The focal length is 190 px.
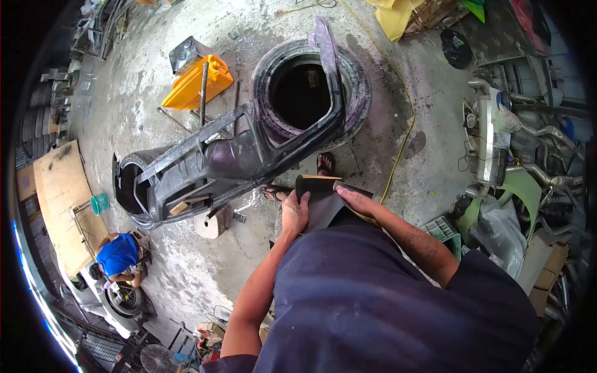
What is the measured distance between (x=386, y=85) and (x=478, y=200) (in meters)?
1.397

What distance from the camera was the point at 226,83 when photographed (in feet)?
3.631

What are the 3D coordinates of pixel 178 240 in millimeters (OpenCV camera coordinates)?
(-1373, 585, 1627)

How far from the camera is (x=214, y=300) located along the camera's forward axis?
6.053ft

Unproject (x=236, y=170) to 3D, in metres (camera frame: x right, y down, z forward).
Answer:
(-0.282, -0.060, 0.724)

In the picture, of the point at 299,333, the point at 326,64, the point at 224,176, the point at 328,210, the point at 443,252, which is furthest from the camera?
the point at 224,176

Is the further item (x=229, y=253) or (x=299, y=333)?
(x=229, y=253)

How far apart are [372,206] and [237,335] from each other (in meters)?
0.427

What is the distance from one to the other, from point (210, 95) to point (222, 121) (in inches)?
26.07

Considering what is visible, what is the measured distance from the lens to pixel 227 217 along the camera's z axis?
60.41 inches

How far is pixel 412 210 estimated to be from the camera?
143.5 cm

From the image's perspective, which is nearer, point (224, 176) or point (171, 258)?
point (224, 176)

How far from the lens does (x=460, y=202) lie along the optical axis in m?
1.383

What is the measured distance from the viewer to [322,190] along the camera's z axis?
560mm

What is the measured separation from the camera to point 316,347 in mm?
165

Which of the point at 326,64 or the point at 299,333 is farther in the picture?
the point at 326,64

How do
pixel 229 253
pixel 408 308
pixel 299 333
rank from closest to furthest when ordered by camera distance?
pixel 408 308, pixel 299 333, pixel 229 253

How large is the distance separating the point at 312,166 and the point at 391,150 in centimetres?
61.0

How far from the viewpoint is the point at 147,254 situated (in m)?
1.717

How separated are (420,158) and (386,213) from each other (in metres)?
1.171

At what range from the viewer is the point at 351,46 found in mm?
1132

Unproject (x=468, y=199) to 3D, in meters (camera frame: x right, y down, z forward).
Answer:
(1.538, 0.134, 1.340)

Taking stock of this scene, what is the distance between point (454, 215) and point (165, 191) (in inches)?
85.31
